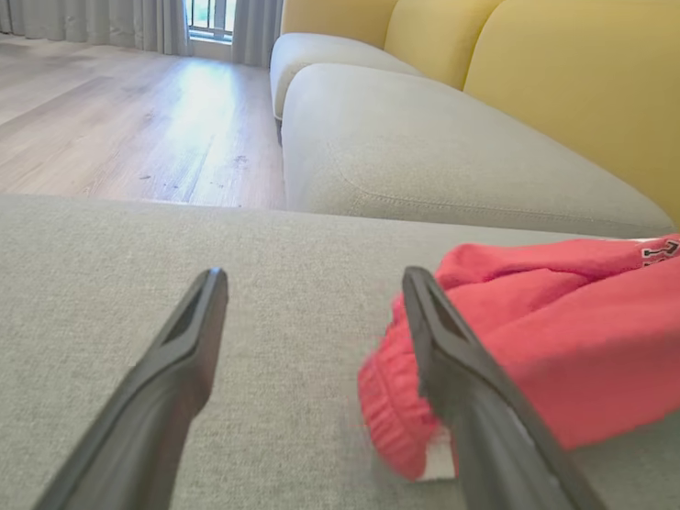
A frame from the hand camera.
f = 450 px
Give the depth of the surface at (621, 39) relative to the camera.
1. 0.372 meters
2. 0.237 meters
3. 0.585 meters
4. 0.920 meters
4.
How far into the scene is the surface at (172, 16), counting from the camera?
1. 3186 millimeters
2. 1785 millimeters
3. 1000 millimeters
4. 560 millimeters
1.
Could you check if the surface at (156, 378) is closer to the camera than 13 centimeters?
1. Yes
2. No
1.
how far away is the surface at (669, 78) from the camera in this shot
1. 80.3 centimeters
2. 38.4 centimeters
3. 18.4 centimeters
1.
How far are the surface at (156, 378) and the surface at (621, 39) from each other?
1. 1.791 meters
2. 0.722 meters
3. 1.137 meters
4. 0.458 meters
3.
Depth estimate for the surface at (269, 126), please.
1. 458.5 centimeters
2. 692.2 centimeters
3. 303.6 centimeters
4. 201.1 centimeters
4.
